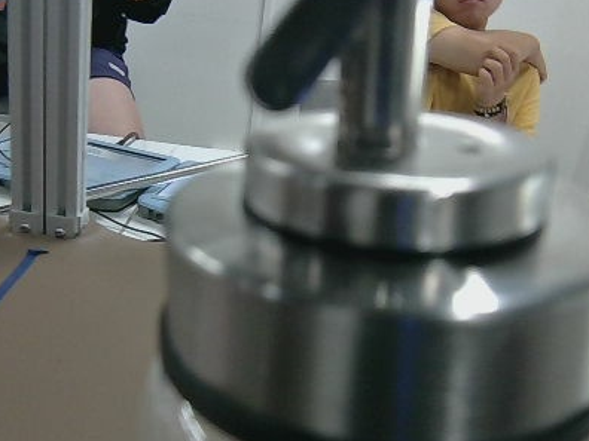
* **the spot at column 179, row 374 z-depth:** 29.7 centimeters.
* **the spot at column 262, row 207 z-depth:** 30.9 centimeters.
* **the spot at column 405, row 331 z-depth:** 25.4 centimeters.
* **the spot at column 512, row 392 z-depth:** 28.9 centimeters.
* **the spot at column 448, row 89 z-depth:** 155.4 centimeters.
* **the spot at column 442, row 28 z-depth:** 149.7 centimeters.
